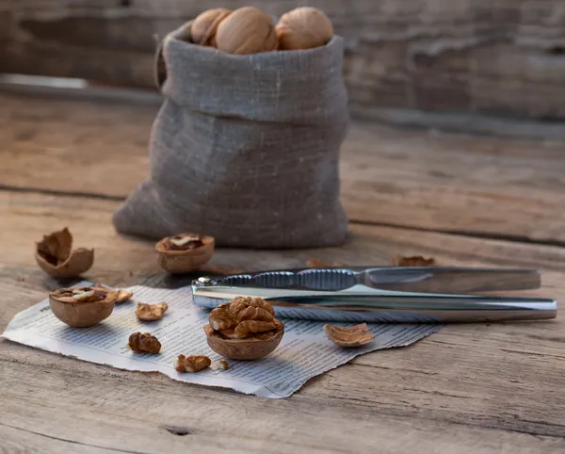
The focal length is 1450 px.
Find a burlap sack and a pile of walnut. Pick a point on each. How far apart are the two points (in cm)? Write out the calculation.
Burlap sack: pixel (244, 148), depth: about 87.5 cm
Pile of walnut: pixel (260, 29), depth: about 86.1 cm
Offset across the image: about 7.0 cm
Depth offset = 87.5 - 86.1 = 1.4 cm
Total distance = sqrt(offset across the image^2 + depth offset^2) = sqrt(7.0^2 + 1.4^2) = 7.1 cm
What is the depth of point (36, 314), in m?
0.79
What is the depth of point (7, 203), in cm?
98.1
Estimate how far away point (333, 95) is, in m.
0.89
